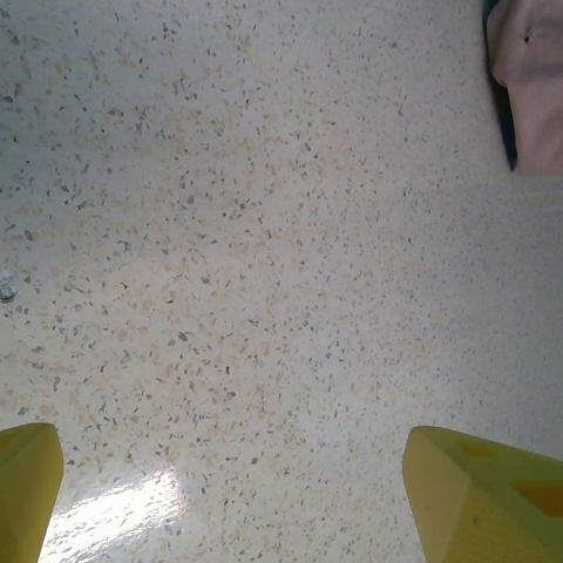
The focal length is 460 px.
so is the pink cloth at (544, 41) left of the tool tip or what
no
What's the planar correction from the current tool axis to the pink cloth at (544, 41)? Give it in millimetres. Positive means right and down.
(250, -79)
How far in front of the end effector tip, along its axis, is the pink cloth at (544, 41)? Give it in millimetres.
350
